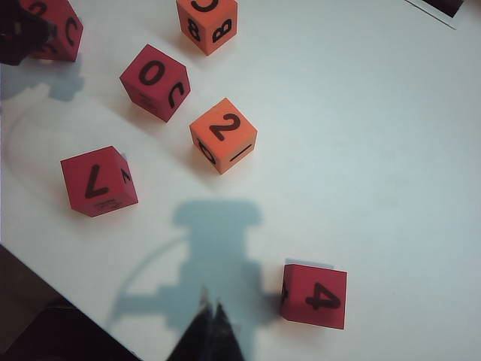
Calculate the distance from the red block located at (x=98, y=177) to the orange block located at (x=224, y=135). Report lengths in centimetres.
12.9 centimetres
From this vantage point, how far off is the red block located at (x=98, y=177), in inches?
13.0 inches
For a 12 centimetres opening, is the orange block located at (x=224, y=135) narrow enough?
Yes
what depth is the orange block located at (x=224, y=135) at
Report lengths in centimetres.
34.9 centimetres
